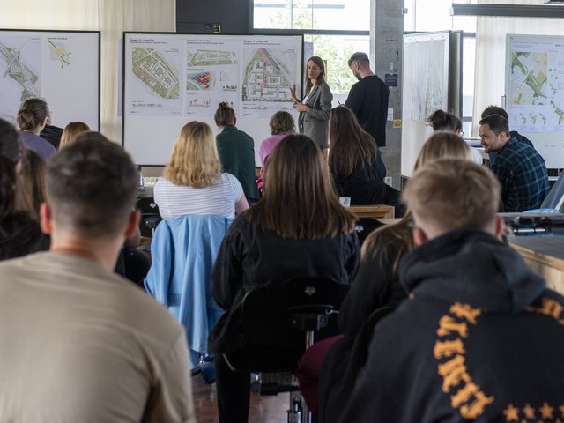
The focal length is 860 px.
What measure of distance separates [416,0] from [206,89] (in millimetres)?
3953

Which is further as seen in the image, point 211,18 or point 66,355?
point 211,18

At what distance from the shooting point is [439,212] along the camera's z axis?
1.73 meters

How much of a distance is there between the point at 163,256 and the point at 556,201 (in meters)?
2.17

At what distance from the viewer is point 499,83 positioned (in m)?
10.9

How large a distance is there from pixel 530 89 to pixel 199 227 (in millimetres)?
5902

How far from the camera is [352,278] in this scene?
10.7 ft

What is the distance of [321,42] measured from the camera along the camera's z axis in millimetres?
10953

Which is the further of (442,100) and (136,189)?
(442,100)

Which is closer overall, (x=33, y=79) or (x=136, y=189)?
(x=136, y=189)

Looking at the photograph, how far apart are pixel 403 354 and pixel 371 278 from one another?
1.43ft

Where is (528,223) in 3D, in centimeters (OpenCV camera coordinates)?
(79, 4, 276)

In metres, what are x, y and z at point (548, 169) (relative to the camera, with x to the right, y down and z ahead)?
(3.06, -0.48, 9.88)

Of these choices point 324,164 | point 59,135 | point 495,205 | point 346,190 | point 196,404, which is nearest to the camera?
point 495,205

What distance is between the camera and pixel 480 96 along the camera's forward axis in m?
10.9

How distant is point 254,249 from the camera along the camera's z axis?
10.0ft

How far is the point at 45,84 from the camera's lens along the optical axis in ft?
28.0

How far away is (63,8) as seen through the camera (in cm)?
1009

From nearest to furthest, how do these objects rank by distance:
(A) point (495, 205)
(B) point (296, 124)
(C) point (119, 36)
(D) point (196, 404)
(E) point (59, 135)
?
(A) point (495, 205) < (D) point (196, 404) < (E) point (59, 135) < (B) point (296, 124) < (C) point (119, 36)

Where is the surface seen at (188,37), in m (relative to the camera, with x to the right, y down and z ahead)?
(-0.90, -1.68, 8.29)

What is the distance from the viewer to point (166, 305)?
4.23 meters

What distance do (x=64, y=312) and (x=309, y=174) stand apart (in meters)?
1.90

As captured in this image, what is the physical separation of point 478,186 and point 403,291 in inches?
19.6
